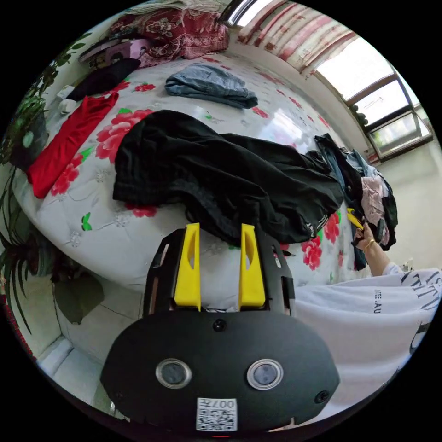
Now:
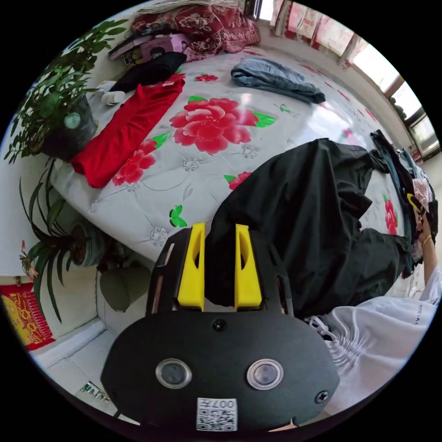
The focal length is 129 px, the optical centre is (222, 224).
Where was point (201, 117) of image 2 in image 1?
[121, 130]
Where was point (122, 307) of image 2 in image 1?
[77, 320]
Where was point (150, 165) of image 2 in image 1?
[75, 178]
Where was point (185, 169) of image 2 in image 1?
[97, 181]
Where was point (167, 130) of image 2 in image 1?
[93, 144]
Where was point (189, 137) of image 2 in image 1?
[106, 151]
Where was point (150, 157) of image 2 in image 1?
[76, 170]
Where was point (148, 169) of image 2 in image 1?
[73, 182]
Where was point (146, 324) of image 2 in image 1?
on the gripper
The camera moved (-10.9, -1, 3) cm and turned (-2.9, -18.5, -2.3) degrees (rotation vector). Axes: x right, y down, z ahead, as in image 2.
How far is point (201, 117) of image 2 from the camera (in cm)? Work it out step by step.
In image 1: (121, 130)
Lens distortion: too large to triangulate
Depth by eye ≈ 21.5 cm
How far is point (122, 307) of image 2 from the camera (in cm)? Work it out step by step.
In image 1: (77, 320)
Lens distortion: too large to triangulate
Depth by eye ≈ 51.2 cm
